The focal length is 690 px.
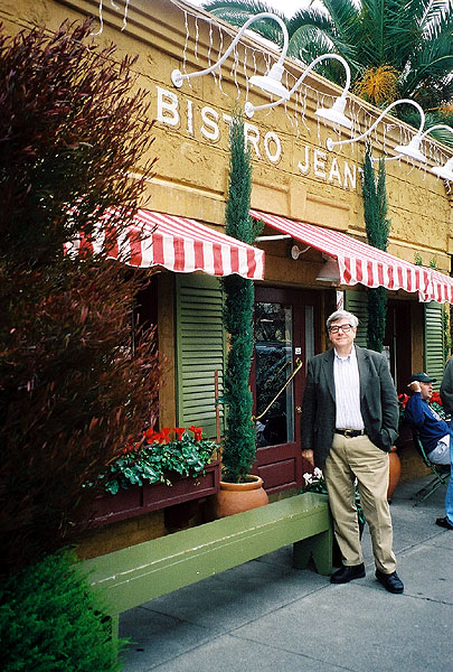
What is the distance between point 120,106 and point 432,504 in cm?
622

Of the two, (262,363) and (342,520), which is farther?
(262,363)

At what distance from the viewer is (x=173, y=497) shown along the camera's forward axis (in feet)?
17.6

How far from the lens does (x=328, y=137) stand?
7977 millimetres

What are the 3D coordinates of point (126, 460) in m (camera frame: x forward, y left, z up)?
(4.84, 0.69, -0.87)

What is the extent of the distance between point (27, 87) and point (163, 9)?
3.85m

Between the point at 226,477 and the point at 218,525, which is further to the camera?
the point at 226,477

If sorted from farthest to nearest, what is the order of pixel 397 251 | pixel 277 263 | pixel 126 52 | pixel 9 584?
pixel 397 251, pixel 277 263, pixel 126 52, pixel 9 584

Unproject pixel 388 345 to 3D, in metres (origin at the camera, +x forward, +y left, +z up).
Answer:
(9.98, -2.33, -0.14)

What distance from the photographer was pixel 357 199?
8461mm

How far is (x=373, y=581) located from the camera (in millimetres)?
4965

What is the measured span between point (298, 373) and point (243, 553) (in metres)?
3.70

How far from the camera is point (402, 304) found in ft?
32.6

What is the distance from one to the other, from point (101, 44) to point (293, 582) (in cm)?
431

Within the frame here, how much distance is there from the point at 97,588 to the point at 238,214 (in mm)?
3831

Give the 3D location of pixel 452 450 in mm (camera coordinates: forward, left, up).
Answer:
(6570, -2140, -1086)

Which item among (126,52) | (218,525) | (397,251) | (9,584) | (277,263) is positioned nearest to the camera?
(9,584)

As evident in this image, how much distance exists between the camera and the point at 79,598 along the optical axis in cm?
256

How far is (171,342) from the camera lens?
602cm

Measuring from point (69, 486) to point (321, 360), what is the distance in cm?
285

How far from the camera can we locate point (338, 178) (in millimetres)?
8117

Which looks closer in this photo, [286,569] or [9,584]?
[9,584]

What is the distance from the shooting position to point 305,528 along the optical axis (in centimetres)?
488
